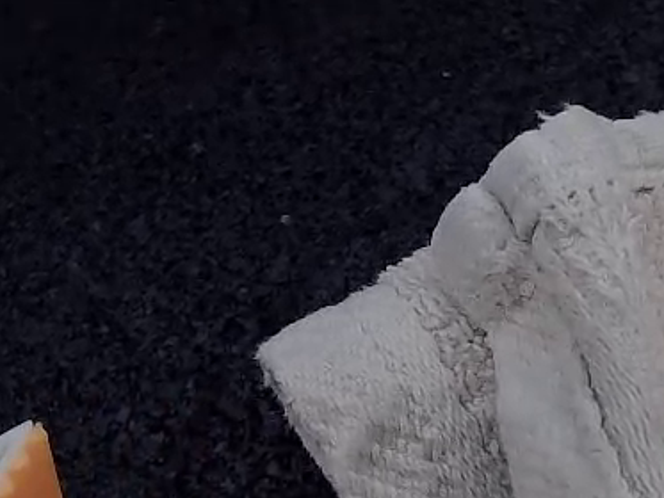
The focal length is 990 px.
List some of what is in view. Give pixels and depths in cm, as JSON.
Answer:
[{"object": "towel", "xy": [599, 436], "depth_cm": 11.4}]

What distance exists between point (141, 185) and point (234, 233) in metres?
0.020

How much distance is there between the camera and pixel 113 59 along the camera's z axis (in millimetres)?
181

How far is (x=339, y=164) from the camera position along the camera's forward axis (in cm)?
16.2

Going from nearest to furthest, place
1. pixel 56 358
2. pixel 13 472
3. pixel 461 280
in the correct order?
pixel 13 472
pixel 461 280
pixel 56 358

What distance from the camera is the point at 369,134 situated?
16.4cm

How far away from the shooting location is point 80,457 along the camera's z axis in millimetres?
141

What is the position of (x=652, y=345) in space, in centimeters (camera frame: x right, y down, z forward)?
(4.2, 1.3, 12.3)

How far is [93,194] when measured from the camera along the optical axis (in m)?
0.165

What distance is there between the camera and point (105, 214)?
0.163m

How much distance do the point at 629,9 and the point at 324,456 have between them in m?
0.108

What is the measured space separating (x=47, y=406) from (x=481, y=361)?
0.068 meters

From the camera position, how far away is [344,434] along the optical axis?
11.2 centimetres

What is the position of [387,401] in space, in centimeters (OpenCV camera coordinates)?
(0.6, 1.8, 11.6)

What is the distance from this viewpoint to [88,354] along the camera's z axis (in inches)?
5.90

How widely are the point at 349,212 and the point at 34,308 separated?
0.179 feet

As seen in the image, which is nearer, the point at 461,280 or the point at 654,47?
the point at 461,280
